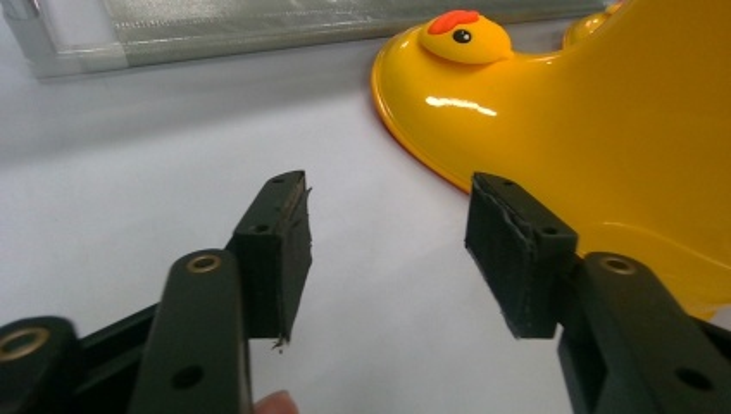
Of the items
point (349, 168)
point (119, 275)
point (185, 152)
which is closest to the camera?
point (119, 275)

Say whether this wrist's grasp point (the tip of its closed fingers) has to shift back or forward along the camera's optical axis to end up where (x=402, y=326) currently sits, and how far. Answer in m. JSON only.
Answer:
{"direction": "forward", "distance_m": 0.040}

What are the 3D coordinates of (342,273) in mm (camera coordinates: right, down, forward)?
(-10, 27, 153)

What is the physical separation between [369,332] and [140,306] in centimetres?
8.1

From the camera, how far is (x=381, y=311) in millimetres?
149

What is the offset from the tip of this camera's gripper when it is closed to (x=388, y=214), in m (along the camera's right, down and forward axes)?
(0.006, 0.008, 0.068)

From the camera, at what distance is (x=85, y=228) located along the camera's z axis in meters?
0.134

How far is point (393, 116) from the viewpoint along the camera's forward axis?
19.8 centimetres

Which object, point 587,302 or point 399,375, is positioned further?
point 399,375

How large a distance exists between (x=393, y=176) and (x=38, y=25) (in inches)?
6.63

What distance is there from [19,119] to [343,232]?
0.453 feet

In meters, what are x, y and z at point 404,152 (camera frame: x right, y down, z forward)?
(0.021, -0.029, 0.200)

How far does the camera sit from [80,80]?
0.167 m

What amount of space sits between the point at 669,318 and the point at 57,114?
8.27 inches

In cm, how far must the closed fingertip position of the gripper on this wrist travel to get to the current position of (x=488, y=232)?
3.1

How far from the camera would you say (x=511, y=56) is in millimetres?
189

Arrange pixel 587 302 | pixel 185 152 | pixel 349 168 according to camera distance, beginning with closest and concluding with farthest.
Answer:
pixel 587 302
pixel 185 152
pixel 349 168

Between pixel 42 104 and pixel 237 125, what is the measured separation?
7.8 centimetres

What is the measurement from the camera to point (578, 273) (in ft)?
0.249

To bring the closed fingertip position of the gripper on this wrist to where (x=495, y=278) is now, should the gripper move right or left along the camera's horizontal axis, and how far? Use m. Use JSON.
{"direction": "right", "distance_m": 0.029}

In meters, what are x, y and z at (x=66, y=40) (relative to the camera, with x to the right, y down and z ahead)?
(-0.143, -0.080, 0.177)

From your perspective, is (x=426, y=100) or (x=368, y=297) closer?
(x=368, y=297)

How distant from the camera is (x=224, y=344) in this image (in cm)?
5.5

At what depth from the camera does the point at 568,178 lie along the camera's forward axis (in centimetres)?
17.7

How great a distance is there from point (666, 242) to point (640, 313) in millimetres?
131

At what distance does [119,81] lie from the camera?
0.567 ft

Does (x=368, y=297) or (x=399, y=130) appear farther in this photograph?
(x=399, y=130)
